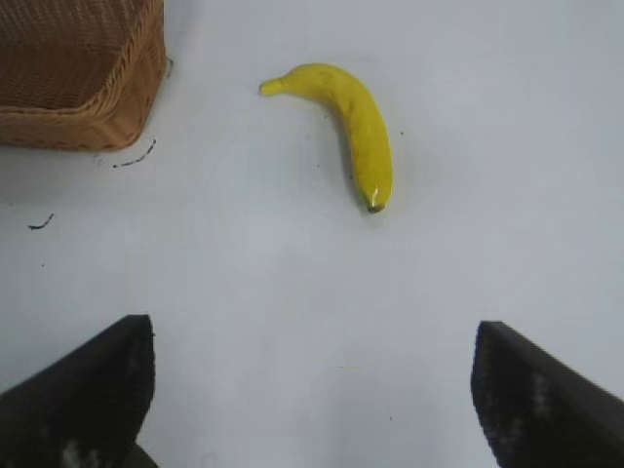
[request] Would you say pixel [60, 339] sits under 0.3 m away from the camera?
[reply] No.
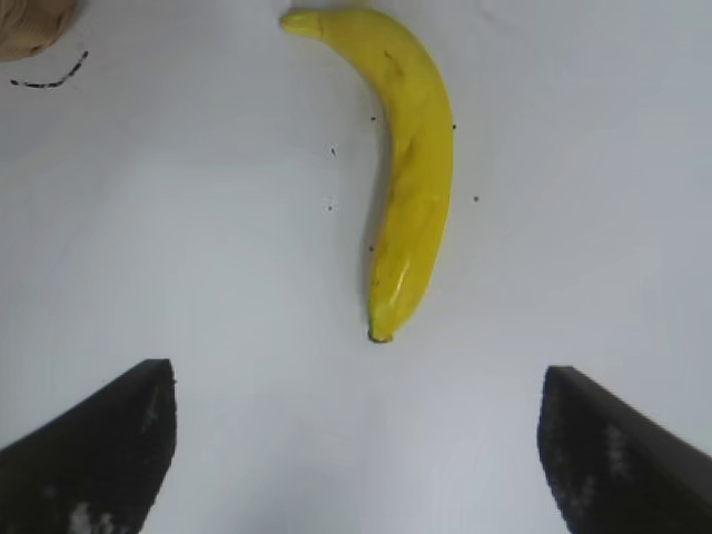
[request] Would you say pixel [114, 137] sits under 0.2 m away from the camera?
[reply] No.
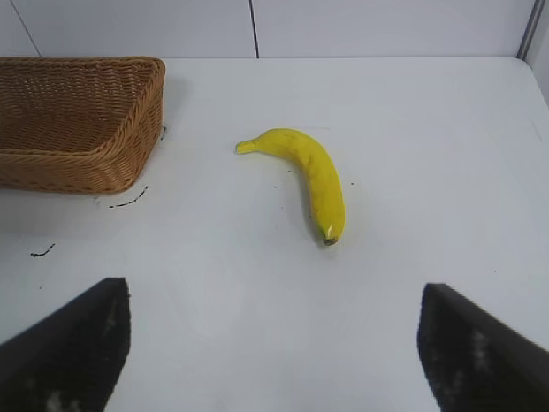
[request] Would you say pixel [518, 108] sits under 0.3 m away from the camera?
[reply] No.
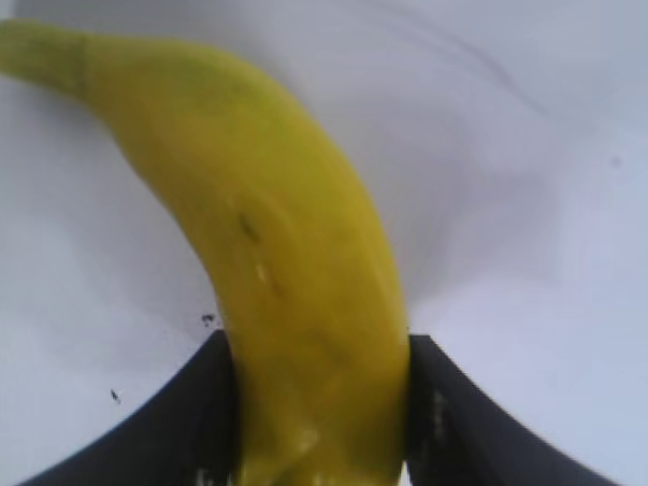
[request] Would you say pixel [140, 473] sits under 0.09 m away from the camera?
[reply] Yes.
